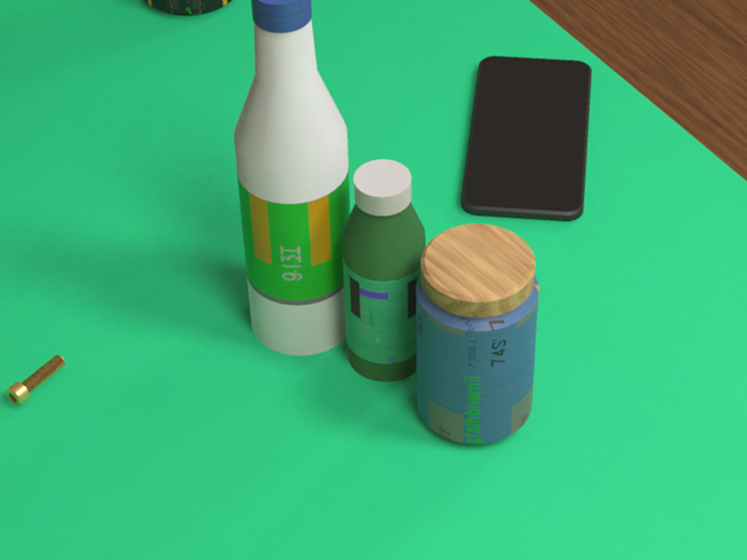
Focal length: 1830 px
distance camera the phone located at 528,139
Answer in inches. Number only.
46
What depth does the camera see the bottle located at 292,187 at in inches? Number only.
38
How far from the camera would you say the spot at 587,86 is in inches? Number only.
47
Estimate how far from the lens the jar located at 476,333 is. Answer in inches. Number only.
36
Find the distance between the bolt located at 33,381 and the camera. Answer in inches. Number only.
40
